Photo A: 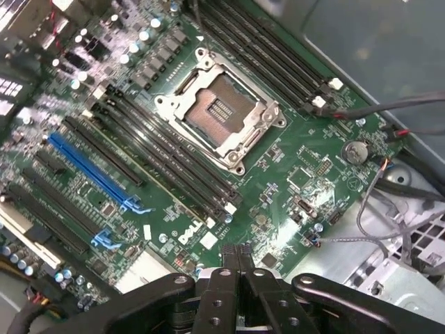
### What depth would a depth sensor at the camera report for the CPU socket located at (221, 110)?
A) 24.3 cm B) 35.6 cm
A) 24.3 cm

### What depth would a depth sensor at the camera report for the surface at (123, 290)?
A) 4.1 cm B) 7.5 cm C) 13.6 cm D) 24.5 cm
D) 24.5 cm

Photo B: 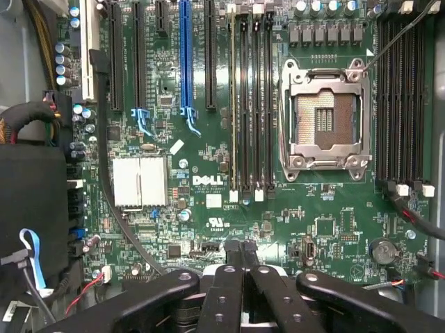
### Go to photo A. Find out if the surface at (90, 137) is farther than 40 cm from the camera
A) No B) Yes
A) No

